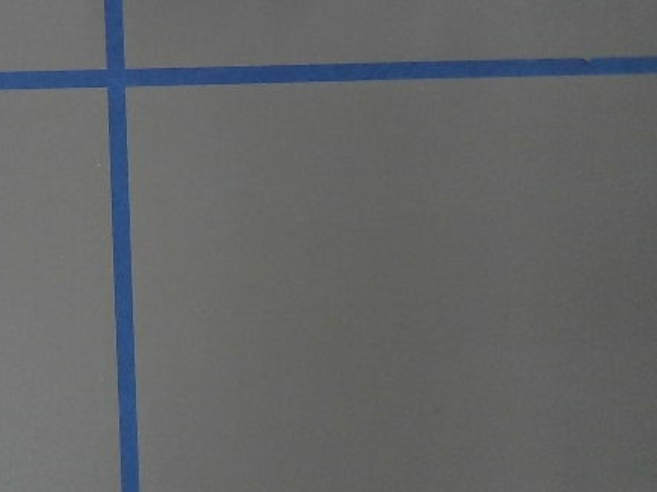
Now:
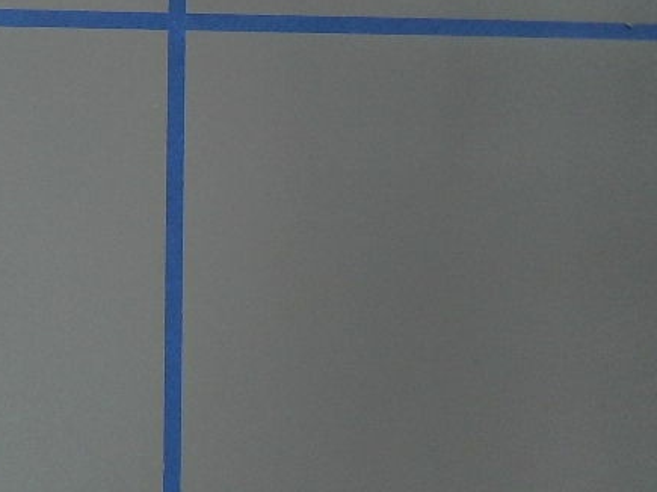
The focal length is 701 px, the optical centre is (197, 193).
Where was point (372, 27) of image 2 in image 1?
[318, 75]
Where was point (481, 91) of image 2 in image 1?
[433, 136]
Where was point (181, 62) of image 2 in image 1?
[123, 121]
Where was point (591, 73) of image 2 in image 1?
[547, 112]
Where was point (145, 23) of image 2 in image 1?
[83, 82]
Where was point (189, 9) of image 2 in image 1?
[128, 65]
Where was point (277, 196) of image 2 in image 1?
[227, 254]
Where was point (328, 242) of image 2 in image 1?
[281, 298]
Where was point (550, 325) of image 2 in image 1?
[512, 372]
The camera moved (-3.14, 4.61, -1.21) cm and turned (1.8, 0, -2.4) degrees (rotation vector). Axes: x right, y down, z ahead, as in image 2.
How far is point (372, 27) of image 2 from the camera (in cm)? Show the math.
In image 1: (318, 75)
Lens distortion: small
With the camera's turn undone = (318, 75) rotated by (-1.8, 0, 2.4) degrees = (322, 103)
Parallax in y = 103 − 27 = 76 px
Pixels from centre = 103 − 193 = -90 px
Depth = (focal length × move down − pixels from centre × move ahead) / parallax = (701 × 4.61 − (-90) × (-1.21)) / 76 = (3231.61 − 108.9) / 76 = 3122.71 / 76 = 41.1 cm
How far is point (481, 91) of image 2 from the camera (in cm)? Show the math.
In image 1: (433, 136)
Lens distortion: small
With the camera's turn undone = (433, 136) rotated by (-1.8, 0, 2.4) degrees = (434, 168)
Parallax in y = 168 − 91 = 77 px
Pixels from centre = 168 − 193 = -25 px
Depth = (focal length × move down − pixels from centre × move ahead) / parallax = (701 × 4.61 − (-25) × (-1.21)) / 77 = (3231.61 − 30.25) / 77 = 3201.36 / 77 = 41.6 cm
